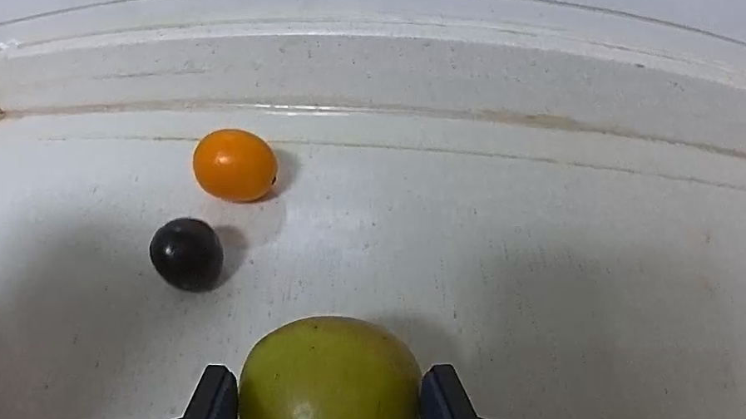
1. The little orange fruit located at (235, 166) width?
approx. 0.035 metres
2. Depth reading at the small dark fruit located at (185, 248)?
approx. 0.175 metres
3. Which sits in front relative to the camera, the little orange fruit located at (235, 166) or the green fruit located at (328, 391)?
the green fruit
